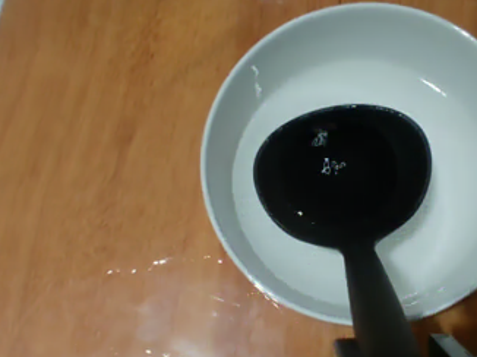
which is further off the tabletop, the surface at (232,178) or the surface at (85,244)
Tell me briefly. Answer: It's the surface at (232,178).
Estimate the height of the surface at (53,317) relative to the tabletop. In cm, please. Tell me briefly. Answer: Its height is 0.0 cm.
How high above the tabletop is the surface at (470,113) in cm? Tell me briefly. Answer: Its height is 4.0 cm.
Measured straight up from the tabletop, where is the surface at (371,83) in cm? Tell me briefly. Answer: It's 2.7 cm up.
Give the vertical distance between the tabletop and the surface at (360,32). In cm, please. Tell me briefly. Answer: It's 6.0 cm up.
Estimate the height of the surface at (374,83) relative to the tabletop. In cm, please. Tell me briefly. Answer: Its height is 2.7 cm.
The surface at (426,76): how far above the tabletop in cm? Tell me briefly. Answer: It's 3.7 cm up.
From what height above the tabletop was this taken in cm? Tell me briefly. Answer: The camera is at 42.4 cm.
